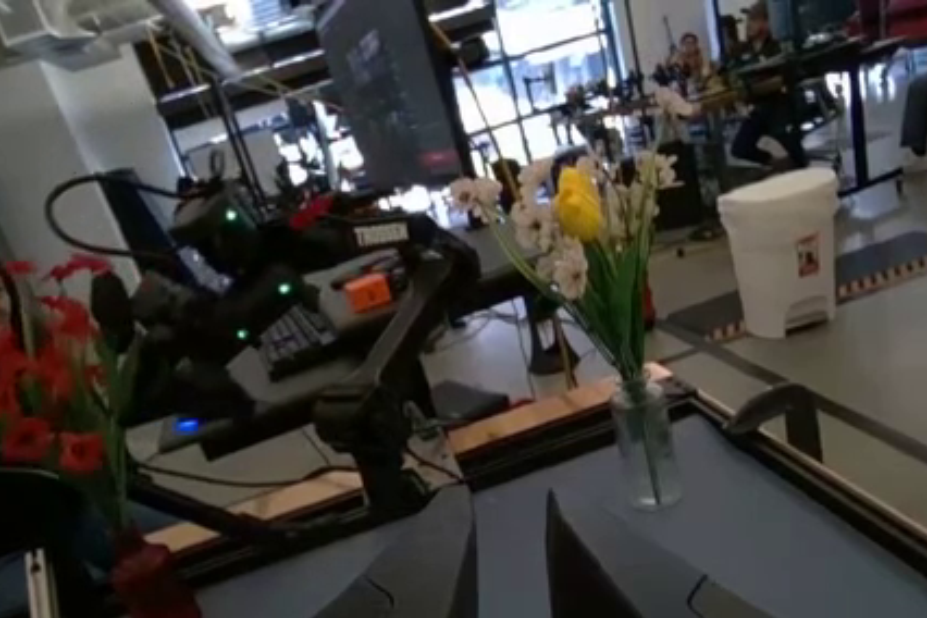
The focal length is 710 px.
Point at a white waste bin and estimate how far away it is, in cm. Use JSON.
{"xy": [777, 209], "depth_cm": 279.2}
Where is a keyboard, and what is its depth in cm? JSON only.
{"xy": [299, 338], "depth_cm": 125.3}
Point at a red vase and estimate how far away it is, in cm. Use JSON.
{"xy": [159, 599], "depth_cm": 69.3}
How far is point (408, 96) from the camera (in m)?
1.18
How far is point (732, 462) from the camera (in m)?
0.71
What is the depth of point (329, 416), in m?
0.77
